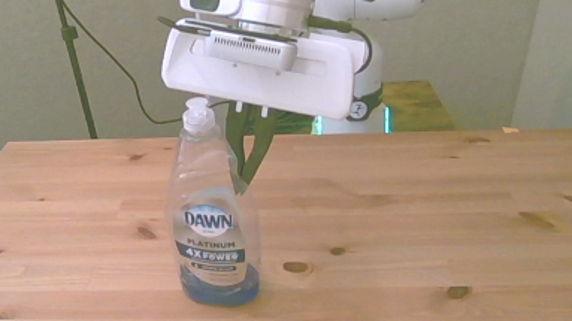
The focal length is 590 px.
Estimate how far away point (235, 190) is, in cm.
61.0
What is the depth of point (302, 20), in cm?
55.4
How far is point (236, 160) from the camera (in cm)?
60.3
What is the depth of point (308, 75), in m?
0.567
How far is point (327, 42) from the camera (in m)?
0.558
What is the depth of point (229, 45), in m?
0.579
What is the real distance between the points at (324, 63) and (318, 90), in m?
0.026
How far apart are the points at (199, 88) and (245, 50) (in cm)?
6.1
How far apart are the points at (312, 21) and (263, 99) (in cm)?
8.9
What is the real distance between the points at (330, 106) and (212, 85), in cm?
12.0
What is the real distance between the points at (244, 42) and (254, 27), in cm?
2.3
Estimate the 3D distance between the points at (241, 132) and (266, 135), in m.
0.026
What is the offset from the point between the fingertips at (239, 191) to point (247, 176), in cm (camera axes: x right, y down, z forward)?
0.8, -1.6, -1.6
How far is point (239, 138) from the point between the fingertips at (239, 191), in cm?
6.0
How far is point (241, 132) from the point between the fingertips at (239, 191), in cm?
6.6
